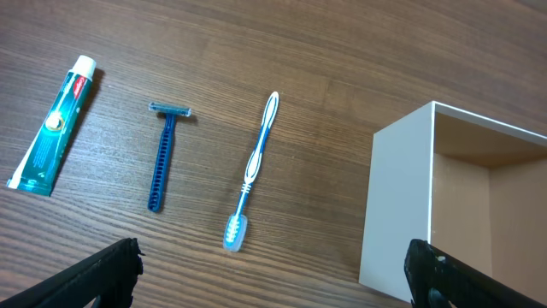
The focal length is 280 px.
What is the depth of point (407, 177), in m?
0.269
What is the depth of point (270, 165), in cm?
32.0
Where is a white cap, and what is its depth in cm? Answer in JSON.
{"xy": [84, 67], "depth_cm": 28.2}
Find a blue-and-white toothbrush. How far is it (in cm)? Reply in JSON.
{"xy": [236, 226], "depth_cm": 27.5}
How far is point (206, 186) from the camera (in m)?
0.299
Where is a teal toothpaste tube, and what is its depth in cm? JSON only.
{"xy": [32, 179], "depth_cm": 25.9}
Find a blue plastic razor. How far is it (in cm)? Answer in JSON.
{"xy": [172, 110], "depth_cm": 29.5}
